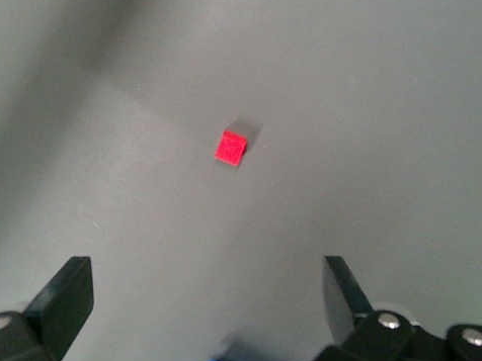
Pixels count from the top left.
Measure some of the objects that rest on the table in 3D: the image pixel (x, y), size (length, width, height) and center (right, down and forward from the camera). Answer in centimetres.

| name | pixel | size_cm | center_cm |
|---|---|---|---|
| red cube | [231, 147] | [4.1, 3.6, 3.7] | [-1.4, -5.0, 56.8] |

